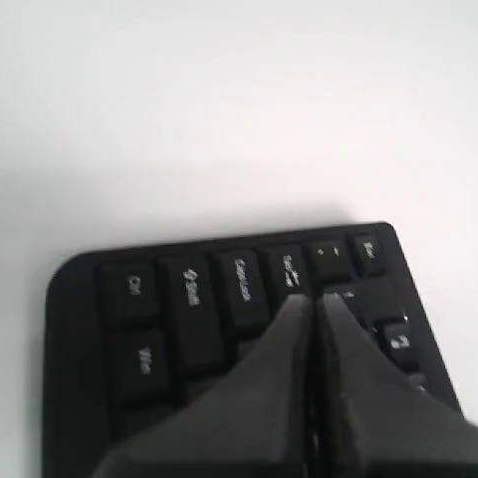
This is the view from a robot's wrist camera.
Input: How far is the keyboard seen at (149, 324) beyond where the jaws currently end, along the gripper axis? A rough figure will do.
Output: about 43 millimetres
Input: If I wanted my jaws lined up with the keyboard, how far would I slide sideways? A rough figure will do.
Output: 54 millimetres to the left
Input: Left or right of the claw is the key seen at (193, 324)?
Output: left
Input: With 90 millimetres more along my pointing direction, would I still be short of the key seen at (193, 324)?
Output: nope
